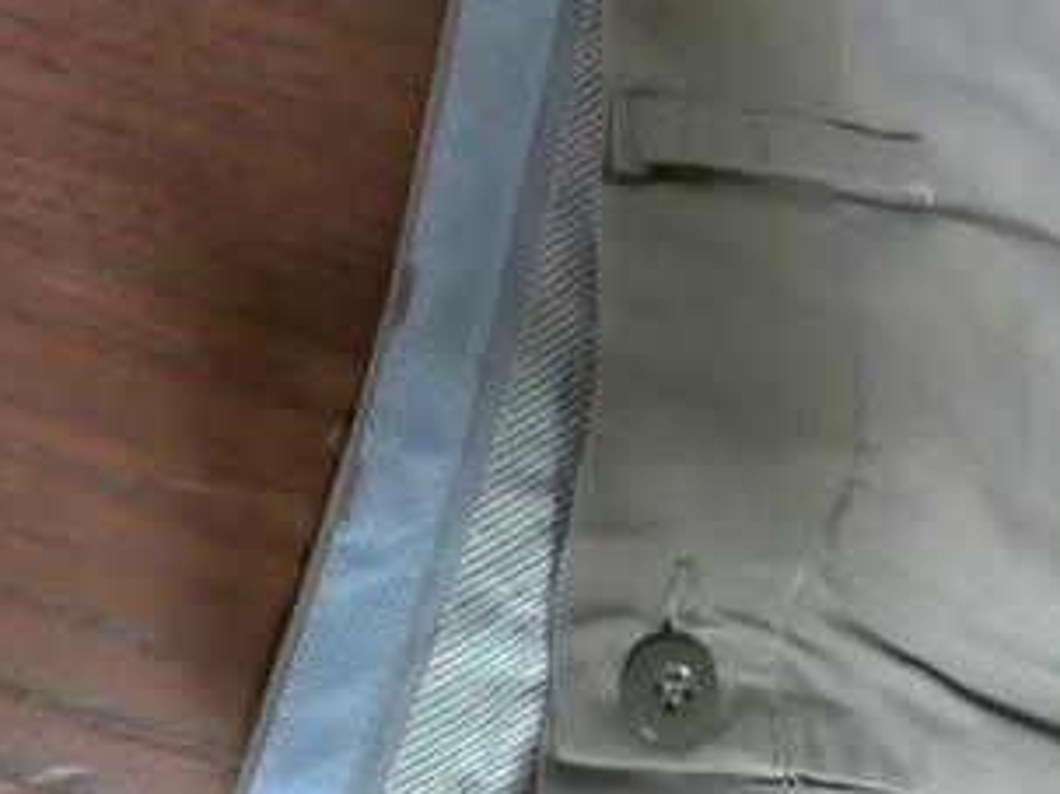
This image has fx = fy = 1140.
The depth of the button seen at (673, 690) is 0.18m.
